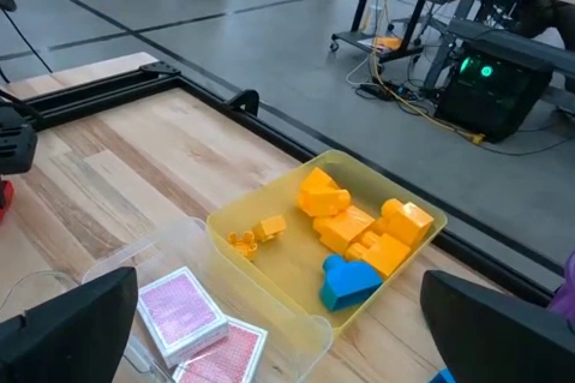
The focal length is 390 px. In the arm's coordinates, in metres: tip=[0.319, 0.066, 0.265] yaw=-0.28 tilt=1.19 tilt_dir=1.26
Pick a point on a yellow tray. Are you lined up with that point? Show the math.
Yellow tray: at (286, 268)
Going straight down, the gripper lands: below the picture
Gap right in the picture: about 0.065 m
Gap up in the picture: about 0.245 m
Picture right, in the arm's axes = (cos(yaw), sin(yaw)) = (cos(-0.28), sin(-0.28)) = (0.961, -0.276)
Picture up, in the arm's axes = (-sin(yaw), cos(yaw)) = (0.276, 0.961)
Move = gap right * picture right + gap up * picture up = 0.065 * (0.961, -0.276) + 0.245 * (0.276, 0.961) = (0.130, 0.218) m
Goal = tip + move = (0.319, 0.066) + (0.130, 0.218) = (0.449, 0.284) m
Length of the move = sqrt(0.130^2 + 0.218^2) = 0.254 m
Lined up (within 0.02 m)? 0.254 >= 0.02, so no
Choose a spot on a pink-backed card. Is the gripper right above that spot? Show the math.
Pink-backed card: at (185, 318)
Going straight down, the gripper lands: below the picture
Gap right in the picture: about -0.047 m
Gap up in the picture: about 0.142 m
Picture right, in the arm's axes = (cos(yaw), sin(yaw)) = (cos(-0.28), sin(-0.28)) = (0.961, -0.276)
Picture up, in the arm's axes = (-sin(yaw), cos(yaw)) = (0.276, 0.961)
Move = gap right * picture right + gap up * picture up = -0.047 * (0.961, -0.276) + 0.142 * (0.276, 0.961) = (-0.006, 0.149) m
Goal = tip + move = (0.319, 0.066) + (-0.006, 0.149) = (0.313, 0.215) m
Length of the move = sqrt((-0.006)^2 + 0.149^2) = 0.149 m
Lined up (within 0.02 m)? 0.149 >= 0.02, so no
